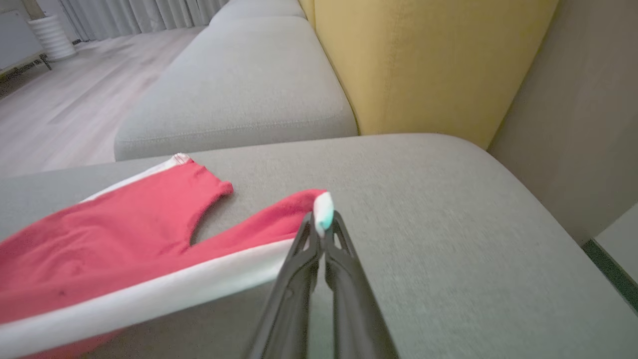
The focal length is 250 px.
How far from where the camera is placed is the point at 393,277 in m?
0.23

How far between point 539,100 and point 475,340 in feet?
1.65

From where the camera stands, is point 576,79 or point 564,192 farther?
point 564,192

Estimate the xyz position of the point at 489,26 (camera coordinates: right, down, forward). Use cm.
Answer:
(27.8, -28.6, 39.0)

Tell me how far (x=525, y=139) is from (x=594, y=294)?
39.1 cm

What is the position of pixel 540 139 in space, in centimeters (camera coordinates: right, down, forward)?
(43.6, -12.0, 47.3)

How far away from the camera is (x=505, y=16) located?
382 mm

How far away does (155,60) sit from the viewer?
2.07 m

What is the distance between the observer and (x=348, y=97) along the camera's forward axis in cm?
64.9

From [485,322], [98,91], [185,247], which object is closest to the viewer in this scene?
[485,322]

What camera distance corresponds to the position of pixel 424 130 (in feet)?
1.71

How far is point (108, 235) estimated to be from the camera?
25.8 cm

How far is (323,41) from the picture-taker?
3.312ft

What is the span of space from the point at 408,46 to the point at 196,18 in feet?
11.64

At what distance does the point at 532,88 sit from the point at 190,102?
722 millimetres

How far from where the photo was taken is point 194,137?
1.742ft

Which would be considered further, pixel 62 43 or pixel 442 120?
pixel 62 43
